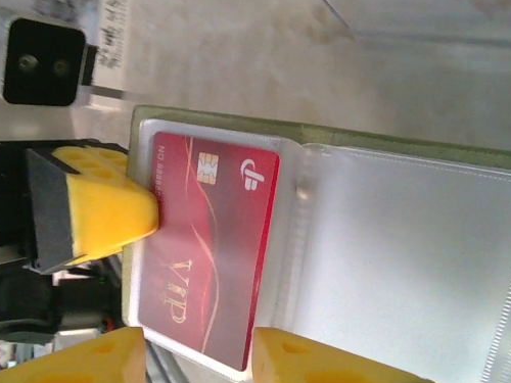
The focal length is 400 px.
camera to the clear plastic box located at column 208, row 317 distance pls 15.7 cm.
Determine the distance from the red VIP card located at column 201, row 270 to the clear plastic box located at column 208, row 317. 1.9 cm.
